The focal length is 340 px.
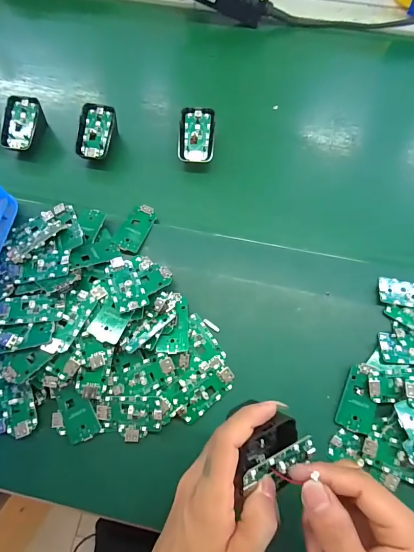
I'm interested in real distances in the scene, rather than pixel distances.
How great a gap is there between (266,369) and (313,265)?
127 millimetres

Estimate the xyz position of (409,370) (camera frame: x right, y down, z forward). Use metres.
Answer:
(0.200, 0.093, 0.333)

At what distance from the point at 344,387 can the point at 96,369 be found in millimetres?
245

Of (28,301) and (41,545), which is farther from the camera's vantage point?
(41,545)

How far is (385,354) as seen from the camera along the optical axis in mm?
339

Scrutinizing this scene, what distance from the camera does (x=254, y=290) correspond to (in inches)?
14.90

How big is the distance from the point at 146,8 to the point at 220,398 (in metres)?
0.640

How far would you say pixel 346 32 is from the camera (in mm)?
547

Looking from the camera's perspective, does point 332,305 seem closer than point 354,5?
Yes

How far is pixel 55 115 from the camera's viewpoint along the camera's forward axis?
0.476m

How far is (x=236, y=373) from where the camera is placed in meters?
0.346

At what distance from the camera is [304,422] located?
332 millimetres

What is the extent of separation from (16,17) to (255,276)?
30.95 inches

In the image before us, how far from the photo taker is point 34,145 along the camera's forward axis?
0.464m

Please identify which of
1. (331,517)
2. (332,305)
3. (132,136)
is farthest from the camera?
(132,136)

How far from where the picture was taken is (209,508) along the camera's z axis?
0.205m

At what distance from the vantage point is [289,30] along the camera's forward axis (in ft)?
1.784

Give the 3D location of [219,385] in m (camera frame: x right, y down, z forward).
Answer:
(0.012, 0.109, 0.337)

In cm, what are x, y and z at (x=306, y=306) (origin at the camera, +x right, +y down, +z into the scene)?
(10.8, 3.4, 36.7)

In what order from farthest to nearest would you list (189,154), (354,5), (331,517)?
(354,5) → (189,154) → (331,517)

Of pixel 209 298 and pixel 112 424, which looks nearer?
pixel 112 424

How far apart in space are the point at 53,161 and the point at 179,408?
0.365 meters

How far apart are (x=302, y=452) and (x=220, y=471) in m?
0.077
